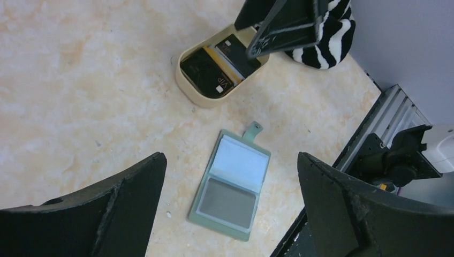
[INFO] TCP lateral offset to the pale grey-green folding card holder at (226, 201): Left by 0.8 centimetres.
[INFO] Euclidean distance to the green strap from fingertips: 26.1 centimetres.
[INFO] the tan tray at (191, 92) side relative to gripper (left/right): Left.
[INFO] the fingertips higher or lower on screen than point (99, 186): Higher.
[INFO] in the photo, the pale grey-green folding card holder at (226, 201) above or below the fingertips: Below.
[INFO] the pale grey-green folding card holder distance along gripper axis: 6.7 centimetres.
